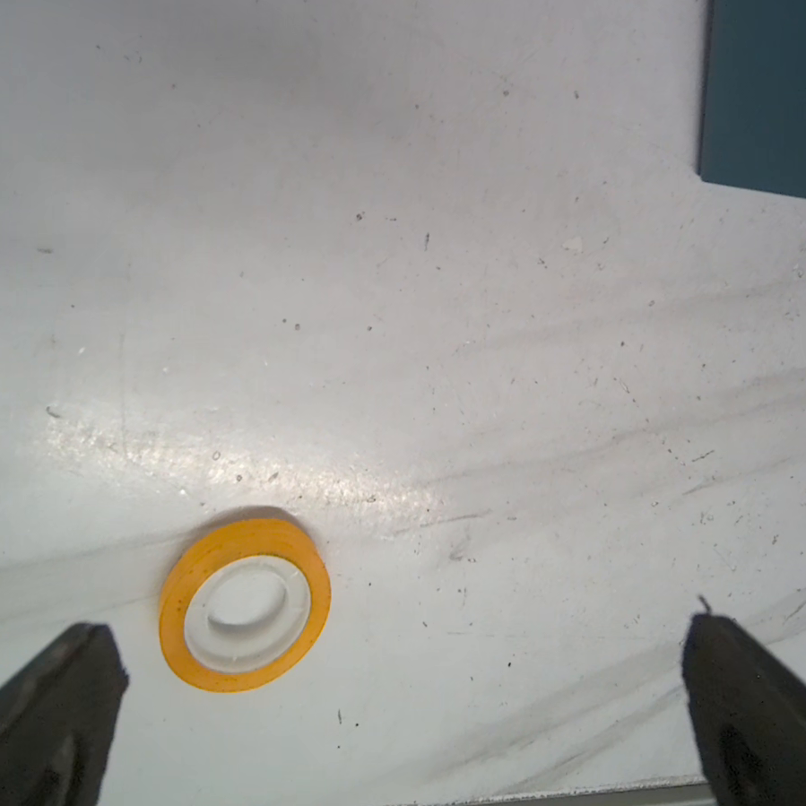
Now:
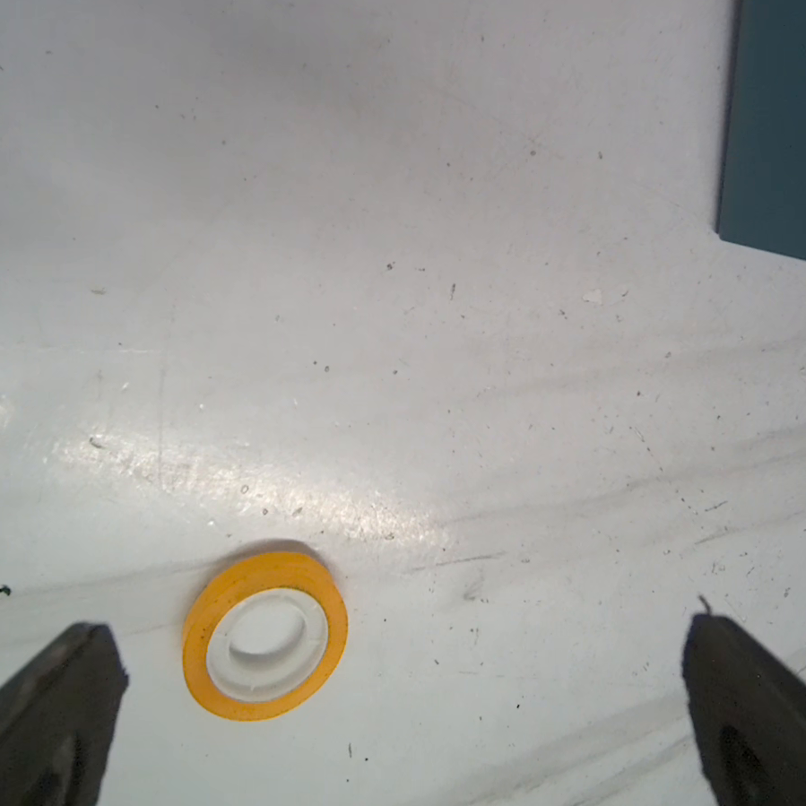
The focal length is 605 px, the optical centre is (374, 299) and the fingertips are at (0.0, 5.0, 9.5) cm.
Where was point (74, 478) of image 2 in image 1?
[32, 450]
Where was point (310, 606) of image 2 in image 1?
[291, 573]
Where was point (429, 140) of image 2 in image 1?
[396, 80]
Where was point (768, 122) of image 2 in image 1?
[749, 54]
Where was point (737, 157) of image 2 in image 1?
[717, 93]
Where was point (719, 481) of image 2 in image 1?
[706, 431]
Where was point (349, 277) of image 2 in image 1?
[316, 230]
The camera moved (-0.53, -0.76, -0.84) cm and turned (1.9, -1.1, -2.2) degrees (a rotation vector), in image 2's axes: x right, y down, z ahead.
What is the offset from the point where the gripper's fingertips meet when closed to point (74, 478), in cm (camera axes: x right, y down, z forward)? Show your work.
Same point in image 1: (32, 450)
Lens distortion: small
Corrected for the turn = (32, 450) rotated by (-1.9, 1.1, 2.2) degrees = (38, 457)
Disparity in x = 38 - 74 = -36 px
Pixels from centre = 38 - 374 = -336 px
Depth = (focal length · move right - pixels from centre · move ahead) / disparity = (605 · (-0.53) - (-336) · (-0.84)) / (-36) = (-320.65 - 282.24) / (-36) = -602.89 / (-36) = 16.7 cm
Right of the camera ≈ -8.3 cm
Down from the camera ≈ 4.7 cm
From the fingertips = (right, down, depth) - fingertips = (-8.3, 4.7, 16.7) - (0.0, 5.0, 9.5) = (-8.3, -0.3, 7.2) cm
If I closed now, would that point be between the fingertips? no
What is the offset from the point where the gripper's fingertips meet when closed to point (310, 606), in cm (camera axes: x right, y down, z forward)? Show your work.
Same point in image 1: (291, 573)
Lens distortion: small
Corrected for the turn = (291, 573) rotated by (-1.9, 1.1, 2.2) degrees = (291, 594)
Disparity in x = 291 - 310 = -19 px
Pixels from centre = 291 - 374 = -83 px
Depth = (focal length · move right - pixels from centre · move ahead) / disparity = (605 · (-0.53) - (-83) · (-0.84)) / (-19) = (-320.65 - 69.72) / (-19) = -390.37 / (-19) = 20.5 cm
Right of the camera ≈ -2.2 cm
Down from the camera ≈ 9.8 cm
From the fingertips = (right, down, depth) - fingertips = (-2.2, 9.8, 20.5) - (0.0, 5.0, 9.5) = (-2.2, 4.8, 11.0) cm
If I closed now, would that point be between the fingertips? no
